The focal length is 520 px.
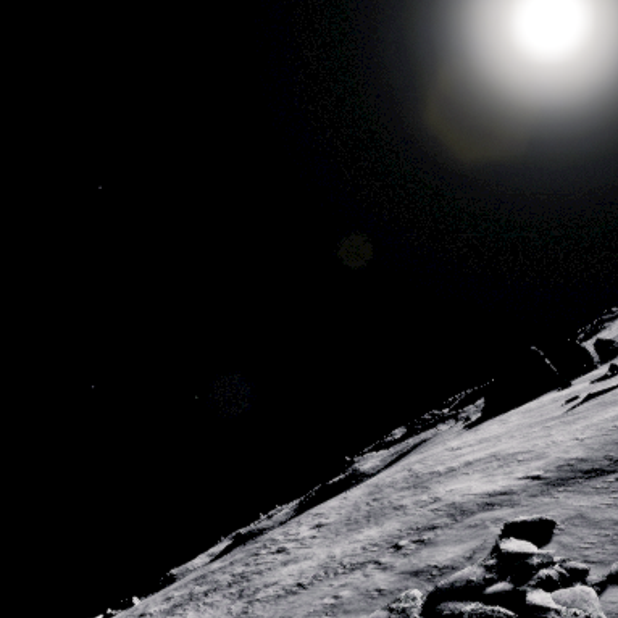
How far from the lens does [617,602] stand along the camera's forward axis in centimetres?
952

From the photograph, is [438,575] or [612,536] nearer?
[612,536]

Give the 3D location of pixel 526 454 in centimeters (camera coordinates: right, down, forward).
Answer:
(969, 654, 2311)

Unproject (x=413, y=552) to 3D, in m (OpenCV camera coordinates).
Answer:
(3.24, 7.62, 16.03)

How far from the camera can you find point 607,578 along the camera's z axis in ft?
33.8

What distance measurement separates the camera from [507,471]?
21542 millimetres

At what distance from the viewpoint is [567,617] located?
908 cm

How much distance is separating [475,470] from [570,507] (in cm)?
1002

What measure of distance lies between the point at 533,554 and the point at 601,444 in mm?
10270

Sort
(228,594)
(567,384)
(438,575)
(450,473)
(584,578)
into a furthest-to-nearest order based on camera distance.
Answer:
(567,384) > (450,473) > (228,594) > (438,575) > (584,578)

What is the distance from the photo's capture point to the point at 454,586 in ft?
36.8

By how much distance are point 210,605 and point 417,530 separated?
936 centimetres

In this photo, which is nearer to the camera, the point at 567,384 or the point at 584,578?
the point at 584,578

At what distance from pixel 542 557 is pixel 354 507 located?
19089mm

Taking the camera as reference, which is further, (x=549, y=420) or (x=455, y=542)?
(x=549, y=420)

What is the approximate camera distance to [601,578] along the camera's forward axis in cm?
1029

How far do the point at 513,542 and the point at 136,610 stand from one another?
2446 centimetres

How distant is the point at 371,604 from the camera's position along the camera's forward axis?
13.2 meters

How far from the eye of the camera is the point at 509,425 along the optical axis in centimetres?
4178

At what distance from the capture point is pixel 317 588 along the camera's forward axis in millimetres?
16490

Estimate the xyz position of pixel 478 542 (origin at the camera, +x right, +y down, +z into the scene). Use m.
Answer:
(4.68, 6.52, 14.31)

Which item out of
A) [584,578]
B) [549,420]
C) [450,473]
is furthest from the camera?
[549,420]

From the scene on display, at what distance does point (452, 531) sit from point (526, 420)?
88.2 ft
